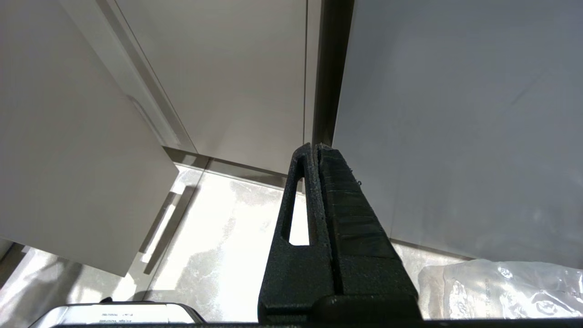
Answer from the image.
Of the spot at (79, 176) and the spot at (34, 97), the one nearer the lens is the spot at (34, 97).
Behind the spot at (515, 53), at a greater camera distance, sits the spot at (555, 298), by 29 cm.
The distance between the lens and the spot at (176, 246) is 80 cm.
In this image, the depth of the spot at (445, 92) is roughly 33 cm.
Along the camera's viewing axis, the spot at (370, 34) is 30 cm out.
